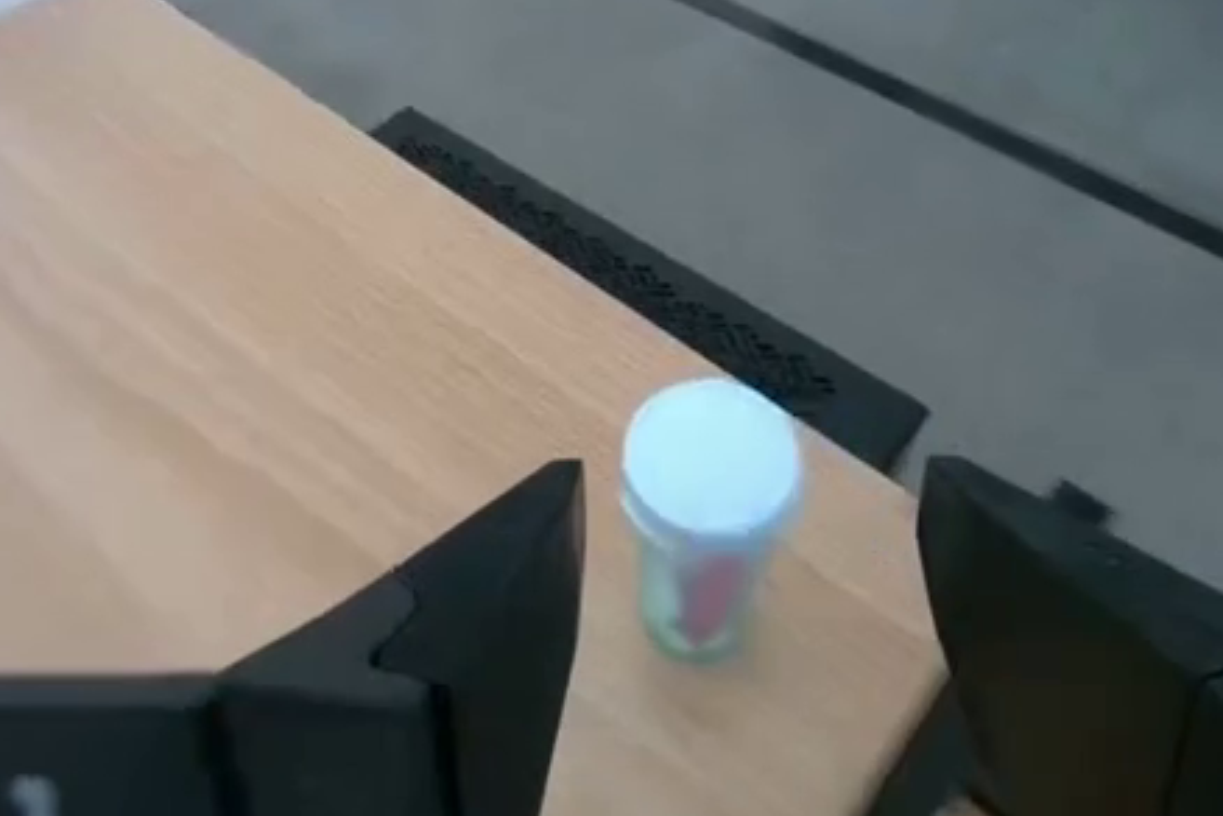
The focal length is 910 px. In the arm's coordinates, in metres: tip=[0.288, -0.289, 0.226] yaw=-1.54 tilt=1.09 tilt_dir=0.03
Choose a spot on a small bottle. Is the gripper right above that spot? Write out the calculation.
Small bottle: pixel (705, 515)
Where the gripper would land: (721, 721)
Error right in the image ≈ -0.005 m
Error up in the image ≈ 0.010 m
Image right, in the arm's axes = (cos(yaw), sin(yaw)) = (cos(-1.54), sin(-1.54)) = (0.031, -1.000)
Image up, in the arm's axes = (-sin(yaw), cos(yaw)) = (1.000, 0.031)
Move = error right * image right + error up * image up = -0.005 * (0.031, -1.000) + 0.010 * (1.000, 0.031) = (0.010, 0.005) m
New position = tip + move = (0.288, -0.289) + (0.010, 0.005) = (0.298, -0.284) m
Distance to move = sqrt(0.010^2 + 0.005^2) = 0.011 m
Lined up (within 0.02 m)? 0.011 < 0.02, so yes
